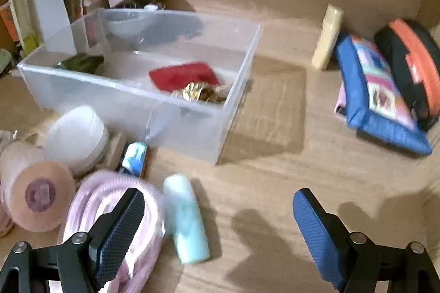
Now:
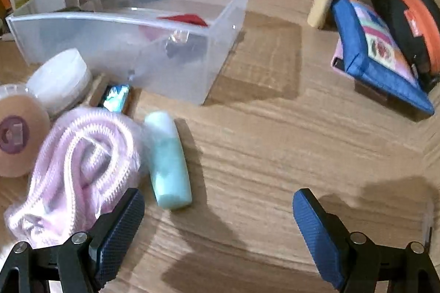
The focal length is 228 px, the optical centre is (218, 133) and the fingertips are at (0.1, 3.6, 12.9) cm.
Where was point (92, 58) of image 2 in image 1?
[107, 114]
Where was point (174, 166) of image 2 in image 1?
[192, 226]
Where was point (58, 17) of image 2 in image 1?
[73, 77]
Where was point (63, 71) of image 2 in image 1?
[83, 133]
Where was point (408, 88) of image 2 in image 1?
[406, 135]
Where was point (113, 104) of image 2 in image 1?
[132, 164]
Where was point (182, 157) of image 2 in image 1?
[199, 217]
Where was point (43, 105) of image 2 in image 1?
[67, 168]
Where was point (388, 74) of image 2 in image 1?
[388, 124]
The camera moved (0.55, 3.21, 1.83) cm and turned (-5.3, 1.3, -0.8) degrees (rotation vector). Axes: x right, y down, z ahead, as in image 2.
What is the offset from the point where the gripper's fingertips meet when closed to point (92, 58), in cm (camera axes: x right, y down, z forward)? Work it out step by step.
In image 1: (107, 114)
Lens distortion: too large to triangulate
Depth ≈ 17.9 cm
Right of the camera ≈ -11.6 cm
Down from the camera ≈ -6.9 cm
Offset = (right, down, depth) - fingertips = (-11.6, -6.9, 17.9) - (0.1, 3.6, 12.9) = (-11.7, -10.5, 5.0) cm
Between the fingers? no
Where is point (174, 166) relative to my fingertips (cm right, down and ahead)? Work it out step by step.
In image 1: (192, 226)
Lens distortion: too large to triangulate
Depth ≈ 13.9 cm
Right of the camera = (x - centre x) × depth / focal length = (174 - 218) × 13.9 / 228 = -2.7 cm
Down from the camera = (y - centre y) × depth / focal length = (166 - 133) × 13.9 / 228 = 2.0 cm
Offset = (right, down, depth) - fingertips = (-2.7, 2.0, 13.9) - (0.1, 3.6, 12.9) = (-2.8, -1.6, 1.0) cm
Between the fingers? maybe
